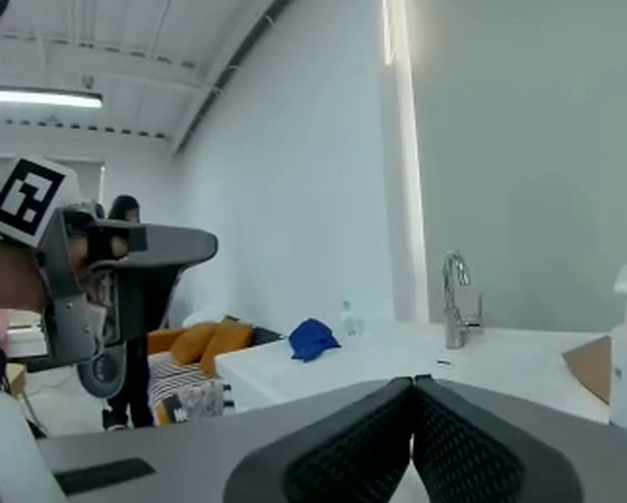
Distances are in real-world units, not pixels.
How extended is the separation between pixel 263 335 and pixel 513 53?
1.82m

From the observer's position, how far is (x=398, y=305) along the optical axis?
0.95 metres

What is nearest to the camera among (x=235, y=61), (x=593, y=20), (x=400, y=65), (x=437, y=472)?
(x=437, y=472)

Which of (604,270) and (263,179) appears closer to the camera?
(604,270)

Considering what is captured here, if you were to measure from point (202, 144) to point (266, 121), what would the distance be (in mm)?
1565

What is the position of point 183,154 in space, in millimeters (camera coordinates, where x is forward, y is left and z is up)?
(3867, 1775, 1240)

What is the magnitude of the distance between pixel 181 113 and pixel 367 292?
11.761 ft

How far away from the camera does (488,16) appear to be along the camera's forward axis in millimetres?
725

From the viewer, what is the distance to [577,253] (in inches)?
22.53

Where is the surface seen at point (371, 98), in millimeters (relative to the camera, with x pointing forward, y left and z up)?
(1009, -192, 584)

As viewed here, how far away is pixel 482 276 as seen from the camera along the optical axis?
828mm

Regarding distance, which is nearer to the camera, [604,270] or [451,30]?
[604,270]

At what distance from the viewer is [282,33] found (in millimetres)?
1669

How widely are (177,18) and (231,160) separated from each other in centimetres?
122.8

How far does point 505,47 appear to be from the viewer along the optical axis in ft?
2.26

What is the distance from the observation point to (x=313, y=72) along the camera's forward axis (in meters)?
1.36

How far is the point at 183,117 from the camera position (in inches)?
139.30

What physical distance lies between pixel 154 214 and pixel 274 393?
399.3cm

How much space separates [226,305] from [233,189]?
3.018 ft

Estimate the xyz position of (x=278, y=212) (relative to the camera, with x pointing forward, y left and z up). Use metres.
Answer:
(1.617, 0.192, 0.207)

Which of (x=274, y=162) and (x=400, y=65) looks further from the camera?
(x=274, y=162)

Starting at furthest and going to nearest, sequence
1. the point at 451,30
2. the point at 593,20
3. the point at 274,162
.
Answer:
the point at 274,162 → the point at 451,30 → the point at 593,20

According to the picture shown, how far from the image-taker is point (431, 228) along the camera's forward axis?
99.2cm
